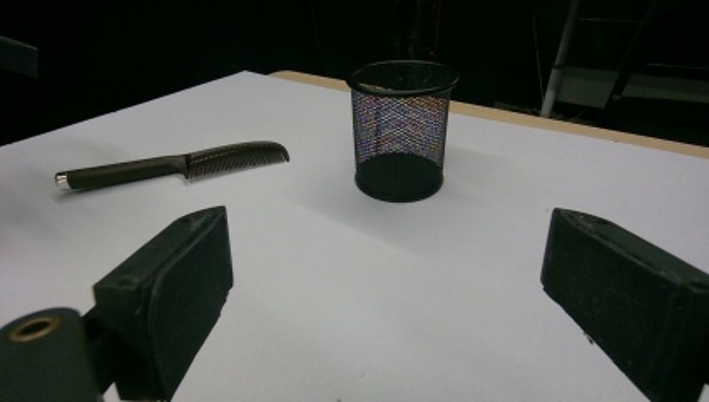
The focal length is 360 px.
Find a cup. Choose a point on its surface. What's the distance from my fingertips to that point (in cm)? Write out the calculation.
Where the fingertips would meet: at (382, 221), depth ≈ 11.2 cm
Cup: at (415, 154), depth ≈ 29.1 cm
Ahead = object depth − fingertip depth = 29.1 − 11.2 = 17.9 cm
Right of the fingertips ≈ 4.1 cm
Down from the fingertips ≈ -4.3 cm
Total distance = √(ahead² + right² + down²) = √(17.9² + 4.1² + (-4.3)²) = 18.9 cm
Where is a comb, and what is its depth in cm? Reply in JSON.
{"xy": [239, 156], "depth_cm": 38.6}
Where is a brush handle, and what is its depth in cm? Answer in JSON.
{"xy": [102, 176], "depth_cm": 34.8}
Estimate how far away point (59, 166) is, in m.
0.395
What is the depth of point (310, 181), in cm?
35.1
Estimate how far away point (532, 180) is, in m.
0.335
